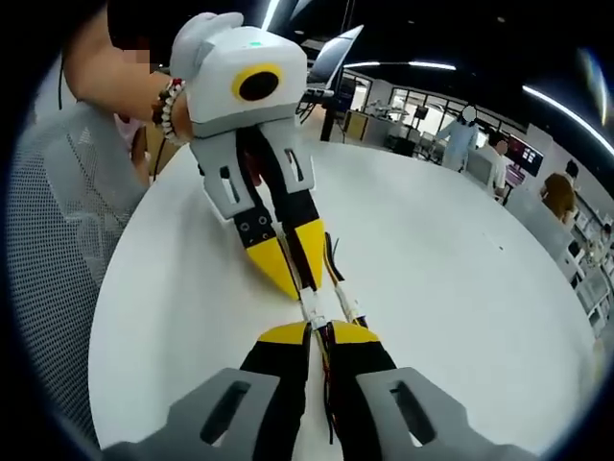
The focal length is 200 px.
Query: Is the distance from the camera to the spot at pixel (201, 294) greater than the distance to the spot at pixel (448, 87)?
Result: no
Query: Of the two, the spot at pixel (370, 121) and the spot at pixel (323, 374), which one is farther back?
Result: the spot at pixel (370, 121)
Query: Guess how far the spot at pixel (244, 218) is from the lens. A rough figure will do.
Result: 121 mm
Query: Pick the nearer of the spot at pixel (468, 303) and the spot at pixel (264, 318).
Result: the spot at pixel (264, 318)
